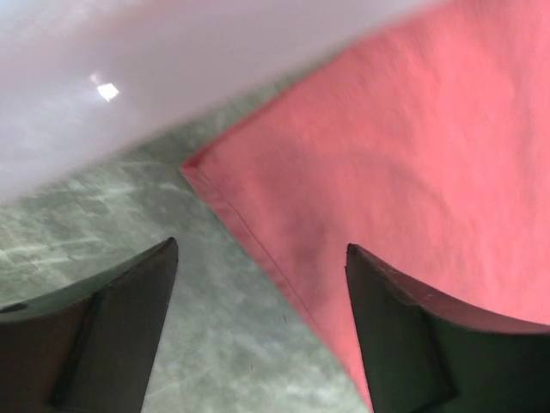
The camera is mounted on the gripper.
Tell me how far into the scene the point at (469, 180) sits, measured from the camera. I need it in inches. Roughly 7.5 in.
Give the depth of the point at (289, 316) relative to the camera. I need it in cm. Roughly 20.7 cm.
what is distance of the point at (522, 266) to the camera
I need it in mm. Roughly 232 mm.
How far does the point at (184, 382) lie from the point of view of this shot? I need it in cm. Roughly 21.5 cm.
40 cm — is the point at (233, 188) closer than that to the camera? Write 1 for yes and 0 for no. 1
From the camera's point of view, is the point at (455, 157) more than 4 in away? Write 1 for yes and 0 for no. 1
